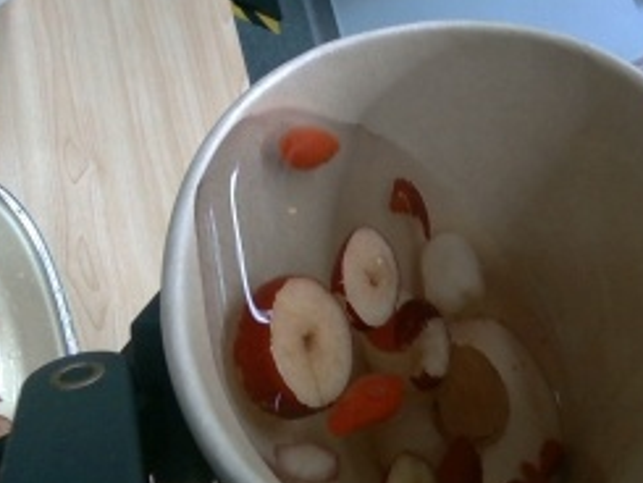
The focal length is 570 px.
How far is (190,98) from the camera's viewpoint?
1.633 feet

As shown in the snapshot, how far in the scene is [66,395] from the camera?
0.068 meters

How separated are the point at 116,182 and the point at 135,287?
7.6cm

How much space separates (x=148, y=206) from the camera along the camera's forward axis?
430 mm

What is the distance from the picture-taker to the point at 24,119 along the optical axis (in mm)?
386

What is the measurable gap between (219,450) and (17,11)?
433mm

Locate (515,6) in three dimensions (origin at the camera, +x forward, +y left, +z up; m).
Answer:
(1.394, -0.499, 0.604)

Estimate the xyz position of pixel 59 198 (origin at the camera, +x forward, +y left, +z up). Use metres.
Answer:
(0.384, 0.165, 0.028)

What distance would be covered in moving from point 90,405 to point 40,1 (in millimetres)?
438

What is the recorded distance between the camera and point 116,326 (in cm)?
38.2

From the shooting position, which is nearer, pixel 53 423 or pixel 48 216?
pixel 53 423

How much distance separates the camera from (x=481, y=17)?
1.455 meters

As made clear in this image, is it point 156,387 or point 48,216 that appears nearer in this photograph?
point 156,387

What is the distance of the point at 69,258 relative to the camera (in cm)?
37.6

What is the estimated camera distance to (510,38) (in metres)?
0.088

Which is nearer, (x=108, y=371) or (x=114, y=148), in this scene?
(x=108, y=371)

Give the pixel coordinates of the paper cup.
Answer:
(465, 276)

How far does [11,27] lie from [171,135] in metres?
0.125
